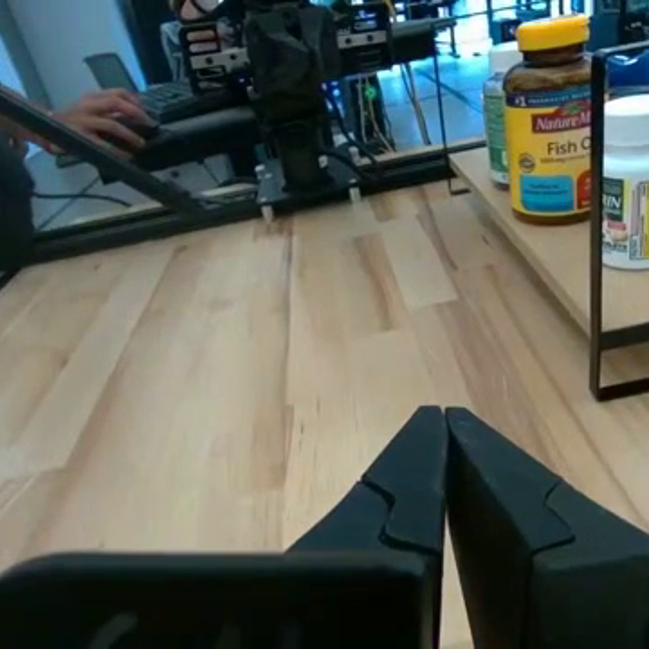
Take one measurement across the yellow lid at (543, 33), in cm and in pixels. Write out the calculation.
Physical span ~ 4.5 cm
Endpoints: (518, 37), (588, 27)
Span in the image = sqrt((588 - 518)**2 + (37 - 27)**2) = 71 px
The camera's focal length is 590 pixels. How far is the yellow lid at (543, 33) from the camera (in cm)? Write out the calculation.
Depth = focal length * physical span / span in the image = 590 * 4.5 / 71 = 37.4 cm
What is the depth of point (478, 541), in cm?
7.9
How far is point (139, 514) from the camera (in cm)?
31.2
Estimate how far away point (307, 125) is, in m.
0.68
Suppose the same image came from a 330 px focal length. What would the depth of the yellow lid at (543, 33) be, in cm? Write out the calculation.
Depth = focal length * physical span / span in the image = 330 * 4.5 / 71 = 20.9 cm
